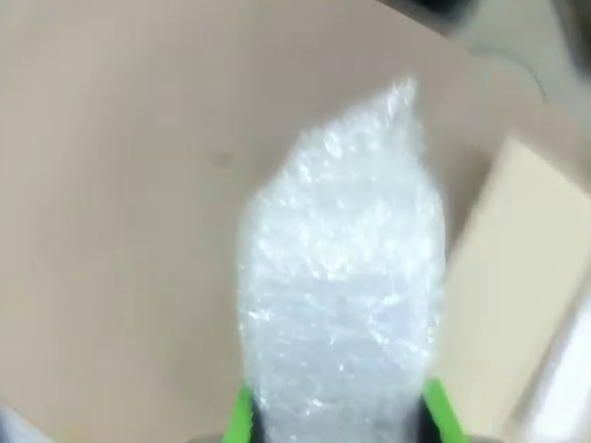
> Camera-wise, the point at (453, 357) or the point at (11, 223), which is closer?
point at (453, 357)
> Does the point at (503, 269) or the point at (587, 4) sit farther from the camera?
point at (587, 4)
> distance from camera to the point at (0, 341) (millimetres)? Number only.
492
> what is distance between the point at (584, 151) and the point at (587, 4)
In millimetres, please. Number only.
1390
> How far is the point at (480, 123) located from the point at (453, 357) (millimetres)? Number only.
262
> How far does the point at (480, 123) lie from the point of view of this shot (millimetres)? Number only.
503
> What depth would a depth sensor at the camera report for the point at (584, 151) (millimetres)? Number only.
499
